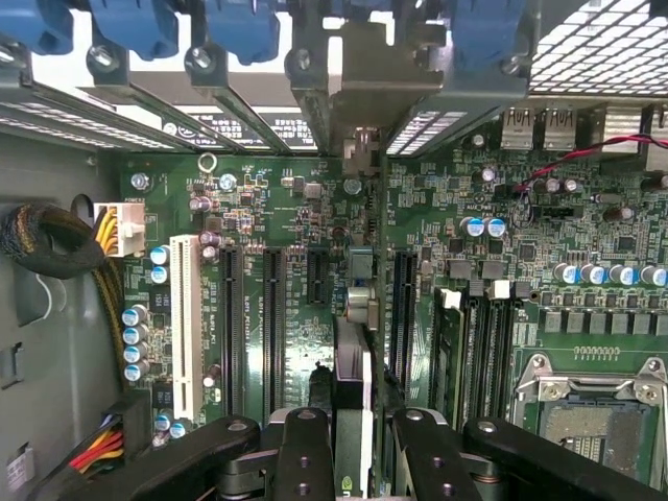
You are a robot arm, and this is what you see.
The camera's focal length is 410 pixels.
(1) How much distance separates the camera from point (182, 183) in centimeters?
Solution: 19 centimetres.
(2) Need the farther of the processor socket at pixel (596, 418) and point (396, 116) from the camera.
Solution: The processor socket at pixel (596, 418).
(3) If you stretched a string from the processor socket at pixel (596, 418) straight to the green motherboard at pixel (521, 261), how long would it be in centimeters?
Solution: 9 centimetres.
